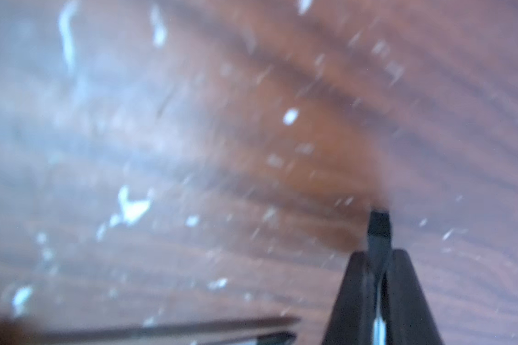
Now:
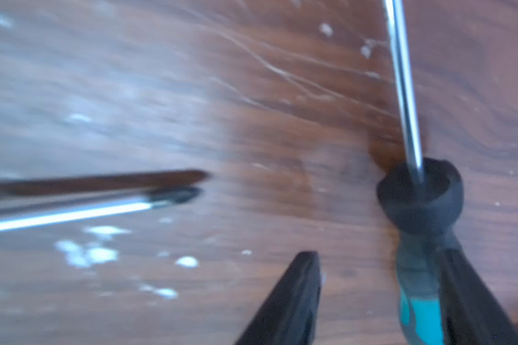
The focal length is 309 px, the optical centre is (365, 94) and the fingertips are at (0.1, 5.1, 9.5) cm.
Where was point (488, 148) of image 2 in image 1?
[516, 297]
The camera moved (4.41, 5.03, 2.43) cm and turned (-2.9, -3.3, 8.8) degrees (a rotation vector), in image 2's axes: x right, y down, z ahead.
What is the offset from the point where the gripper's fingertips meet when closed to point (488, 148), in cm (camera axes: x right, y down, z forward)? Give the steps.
Match in image 1: (516, 297)
Lens distortion: small, but non-square pixels can throw off triangulation
Estimated depth ~ 12.2 cm
Right of the camera = (x - centre x) * depth / focal length = (488 - 365) * 12.2 / 309 = 4.9 cm
Down from the camera = (y - centre y) * depth / focal length = (148 - 94) * 12.2 / 309 = 2.1 cm
Offset = (right, down, depth) - fingertips = (4.9, 2.1, 12.2) - (0.1, 5.1, 9.5) = (4.8, -3.0, 2.7) cm
Between the fingers? no
